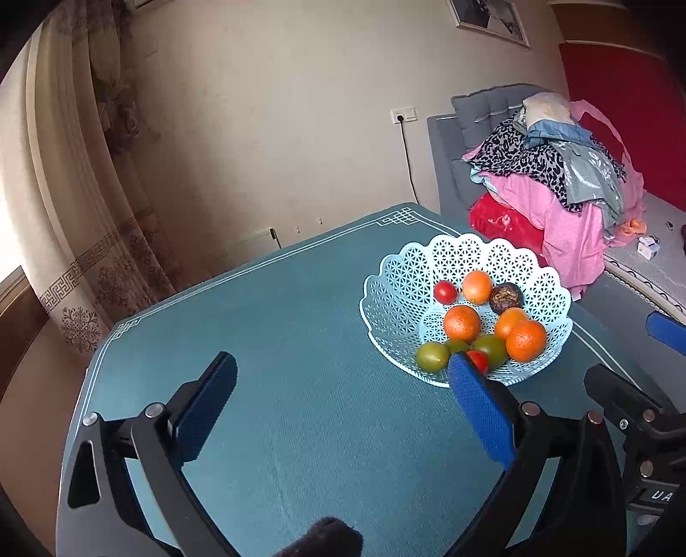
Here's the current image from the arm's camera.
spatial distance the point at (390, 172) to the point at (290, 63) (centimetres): 89.5
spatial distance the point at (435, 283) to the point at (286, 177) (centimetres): 124.0
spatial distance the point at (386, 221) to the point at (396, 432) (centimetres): 42.1
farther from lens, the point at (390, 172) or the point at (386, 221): point at (390, 172)
